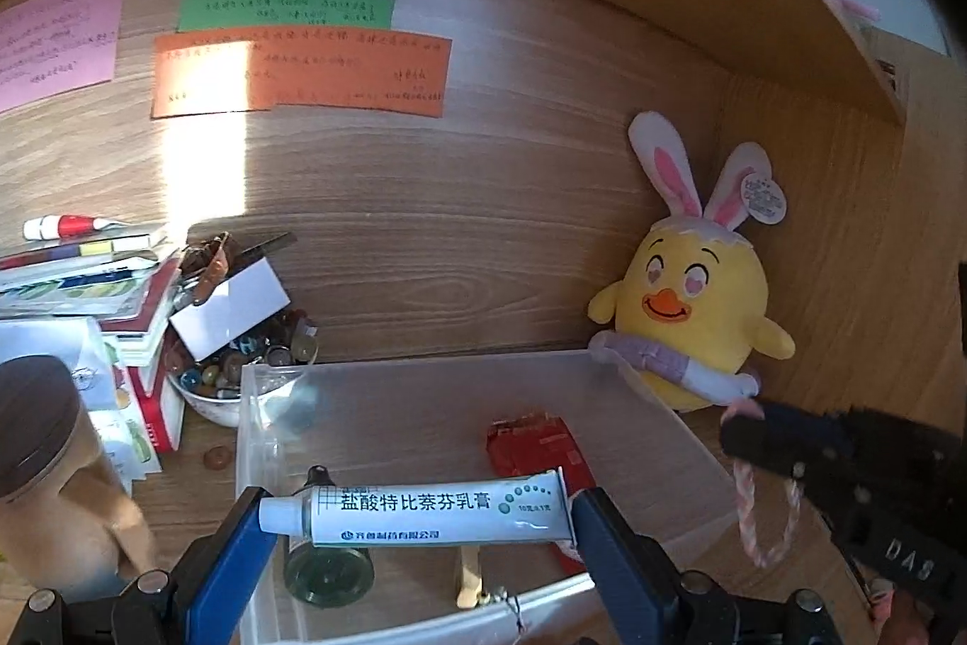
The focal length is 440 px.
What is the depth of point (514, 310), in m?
0.411
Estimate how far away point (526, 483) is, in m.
0.108
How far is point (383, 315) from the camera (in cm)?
36.7
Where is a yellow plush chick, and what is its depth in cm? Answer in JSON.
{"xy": [696, 316], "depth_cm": 30.6}
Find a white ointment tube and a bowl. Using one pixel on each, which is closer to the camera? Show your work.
White ointment tube: pixel (426, 508), depth ≈ 10.3 cm
Bowl: pixel (228, 381), depth ≈ 25.2 cm
Compare the depths: 10.3 < 25.2
Closer to the camera: white ointment tube
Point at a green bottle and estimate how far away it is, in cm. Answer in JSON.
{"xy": [326, 571], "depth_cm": 17.3}
